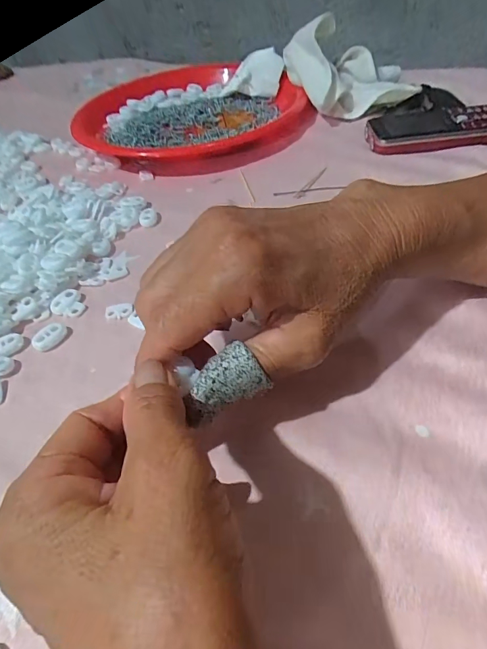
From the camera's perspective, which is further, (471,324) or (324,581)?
(471,324)

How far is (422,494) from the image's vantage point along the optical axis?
0.571 feet

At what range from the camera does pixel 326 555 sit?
0.166 meters

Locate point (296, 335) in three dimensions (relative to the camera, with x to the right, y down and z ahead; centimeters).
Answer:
(2.3, 0.5, 17.3)

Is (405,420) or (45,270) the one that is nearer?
(405,420)

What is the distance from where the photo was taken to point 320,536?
17.1cm

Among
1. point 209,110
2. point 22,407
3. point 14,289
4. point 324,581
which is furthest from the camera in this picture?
point 209,110

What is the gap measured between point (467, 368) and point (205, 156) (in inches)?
11.42

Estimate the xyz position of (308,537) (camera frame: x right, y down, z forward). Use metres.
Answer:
(0.028, 0.090, 0.171)

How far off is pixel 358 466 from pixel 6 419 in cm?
19.0

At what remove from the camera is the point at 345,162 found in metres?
0.366

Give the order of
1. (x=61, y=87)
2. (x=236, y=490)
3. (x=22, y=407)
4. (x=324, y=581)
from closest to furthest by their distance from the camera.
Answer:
1. (x=324, y=581)
2. (x=236, y=490)
3. (x=22, y=407)
4. (x=61, y=87)

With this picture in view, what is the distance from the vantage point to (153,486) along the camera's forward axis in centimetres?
11.2

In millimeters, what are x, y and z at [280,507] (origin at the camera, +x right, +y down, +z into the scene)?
(17, 82, 180)

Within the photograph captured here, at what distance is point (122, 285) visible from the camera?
0.297m

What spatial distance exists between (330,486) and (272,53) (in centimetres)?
46.9

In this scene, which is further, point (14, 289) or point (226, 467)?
point (14, 289)

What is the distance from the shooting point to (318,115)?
420 millimetres

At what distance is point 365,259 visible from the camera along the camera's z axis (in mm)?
180

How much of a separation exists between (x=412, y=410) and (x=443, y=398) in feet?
0.058

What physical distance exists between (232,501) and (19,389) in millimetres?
146

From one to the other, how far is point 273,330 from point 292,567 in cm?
9.7

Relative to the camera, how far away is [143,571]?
0.316 feet
